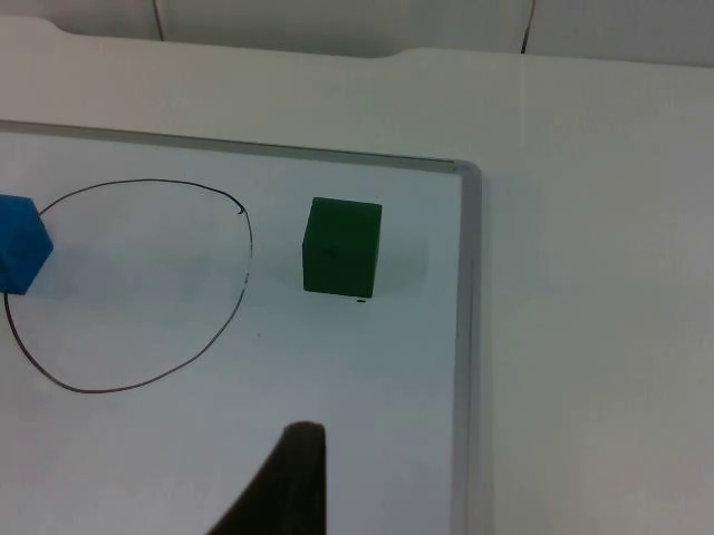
[request] Which border of the image, right or left, is nearer to the blue cube at (26,244)?
[reply] Left.
[request] To keep the blue cube at (26,244) from colliding with the green cube at (340,244), which sideways direction in the image should it not be moved, left or right?
[reply] Right.
